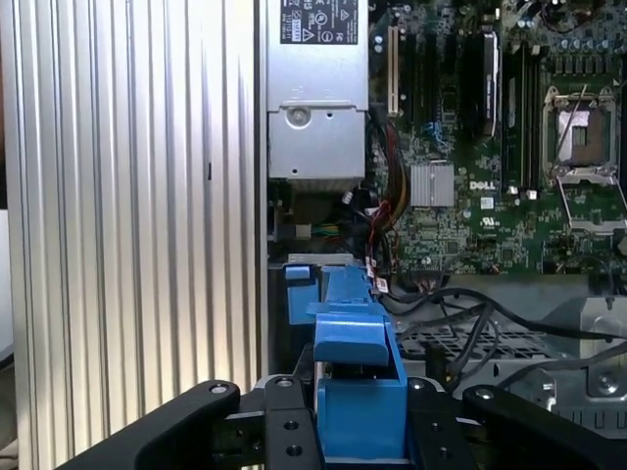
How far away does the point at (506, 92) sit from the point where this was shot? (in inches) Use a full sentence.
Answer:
The camera is separated from the point at (506, 92) by 15.1 inches.
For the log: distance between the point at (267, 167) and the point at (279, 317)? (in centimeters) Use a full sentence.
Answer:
In the real scene, the point at (267, 167) and the point at (279, 317) are separated by 10.4 centimeters, point to point.
